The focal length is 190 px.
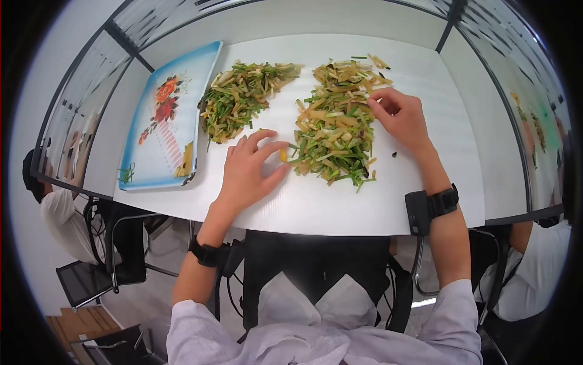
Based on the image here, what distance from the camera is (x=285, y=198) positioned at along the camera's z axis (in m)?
0.30

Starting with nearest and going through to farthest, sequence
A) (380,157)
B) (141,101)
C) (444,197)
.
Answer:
(444,197) → (380,157) → (141,101)

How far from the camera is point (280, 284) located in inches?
16.21

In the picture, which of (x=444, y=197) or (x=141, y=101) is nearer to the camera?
(x=444, y=197)

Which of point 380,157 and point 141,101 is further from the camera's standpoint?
point 141,101

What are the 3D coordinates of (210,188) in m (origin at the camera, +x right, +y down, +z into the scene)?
(-0.157, 0.020, 0.331)

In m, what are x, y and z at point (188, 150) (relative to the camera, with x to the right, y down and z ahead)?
(-0.223, -0.060, 0.353)

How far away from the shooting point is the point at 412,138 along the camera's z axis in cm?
23.5

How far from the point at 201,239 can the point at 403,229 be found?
33.4cm

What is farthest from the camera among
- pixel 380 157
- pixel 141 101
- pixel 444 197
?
pixel 141 101

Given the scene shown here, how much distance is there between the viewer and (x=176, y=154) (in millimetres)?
360

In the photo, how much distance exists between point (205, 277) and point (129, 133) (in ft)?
1.66

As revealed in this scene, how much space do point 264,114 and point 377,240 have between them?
0.42 m

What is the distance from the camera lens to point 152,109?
1.401 ft

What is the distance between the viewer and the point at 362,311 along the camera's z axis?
1.183ft

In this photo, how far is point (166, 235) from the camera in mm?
1156

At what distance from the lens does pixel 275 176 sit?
0.29m

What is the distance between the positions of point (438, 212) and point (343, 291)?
11.71 inches

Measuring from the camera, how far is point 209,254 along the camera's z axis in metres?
0.26

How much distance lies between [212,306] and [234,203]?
0.30 metres

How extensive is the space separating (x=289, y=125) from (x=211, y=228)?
223 millimetres

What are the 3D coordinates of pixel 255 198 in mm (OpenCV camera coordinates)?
(-57, 31, 281)
